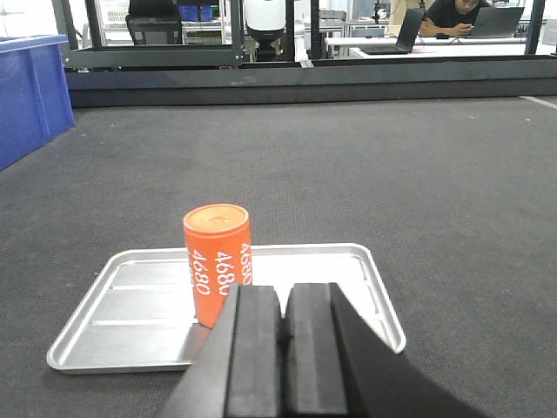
Estimate how far from the lens the shiny metal tray at (157, 305) is. In centimeters, please.
Answer: 34.1
i need the depth for the spot at pixel (234, 150)
In centimeters, please.
Answer: 69.6
Please verify whether the lens is less than 77 cm from the spot at pixel (509, 327).
Answer: yep
the spot at pixel (161, 338) further than 80 cm from cam
Answer: nope
Can you tell how far the spot at pixel (433, 66) is from the camera? In centimeters, please.
Answer: 96.1
